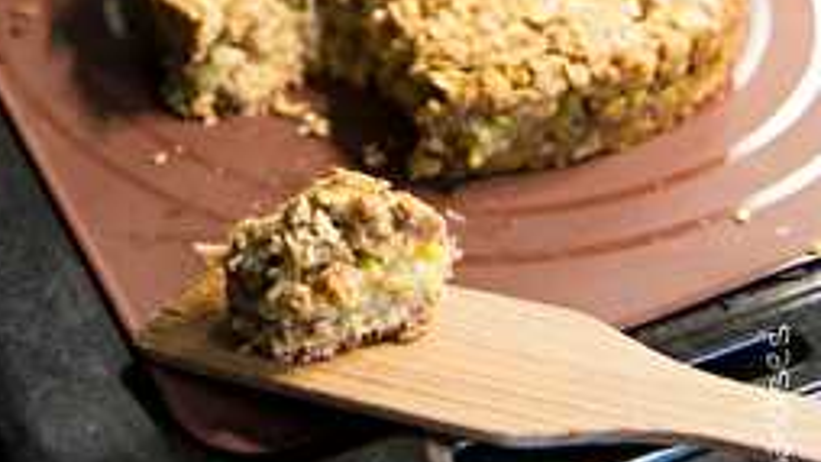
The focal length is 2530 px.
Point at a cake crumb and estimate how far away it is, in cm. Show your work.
Location: (337, 269)
Opposite edges: (227, 305), (447, 234)
Apparent size = sqrt((447 - 227)**2 + (305 - 234)**2) = 231 px
Physical size ~ 6.6 cm
Distance = focal length * physical size / apparent size = 2530 * 6.6 / 231 = 72.3 cm
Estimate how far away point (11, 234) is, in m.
0.77
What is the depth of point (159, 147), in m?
0.82
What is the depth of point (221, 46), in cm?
82.8
